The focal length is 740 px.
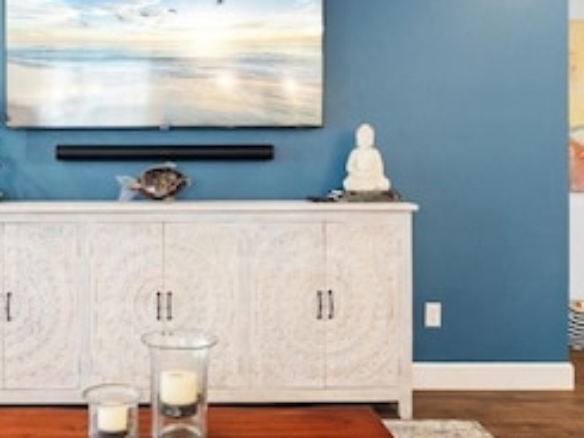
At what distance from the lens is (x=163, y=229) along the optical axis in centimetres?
341

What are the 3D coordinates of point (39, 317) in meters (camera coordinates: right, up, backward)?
(-1.18, -0.46, -3.34)

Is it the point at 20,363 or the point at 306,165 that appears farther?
the point at 306,165

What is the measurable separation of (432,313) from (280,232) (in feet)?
3.51

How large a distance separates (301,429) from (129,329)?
1.54 metres

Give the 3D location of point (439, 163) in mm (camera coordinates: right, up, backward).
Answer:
(749, 302, -4067)

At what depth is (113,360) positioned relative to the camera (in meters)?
3.40

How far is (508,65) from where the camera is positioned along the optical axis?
13.4 feet

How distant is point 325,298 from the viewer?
11.6ft

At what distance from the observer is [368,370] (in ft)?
11.8

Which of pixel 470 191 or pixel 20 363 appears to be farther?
pixel 470 191

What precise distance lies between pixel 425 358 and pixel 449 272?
466 millimetres

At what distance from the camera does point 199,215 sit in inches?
135

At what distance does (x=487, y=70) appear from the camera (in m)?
4.08

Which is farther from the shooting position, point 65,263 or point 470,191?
point 470,191

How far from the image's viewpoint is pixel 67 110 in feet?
12.1

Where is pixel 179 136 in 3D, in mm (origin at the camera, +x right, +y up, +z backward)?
(-598, 433, -3843)

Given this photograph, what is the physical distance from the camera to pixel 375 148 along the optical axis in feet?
13.1

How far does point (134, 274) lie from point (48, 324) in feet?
1.51

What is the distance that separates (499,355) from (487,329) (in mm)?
151

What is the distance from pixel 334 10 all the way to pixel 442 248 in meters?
1.37
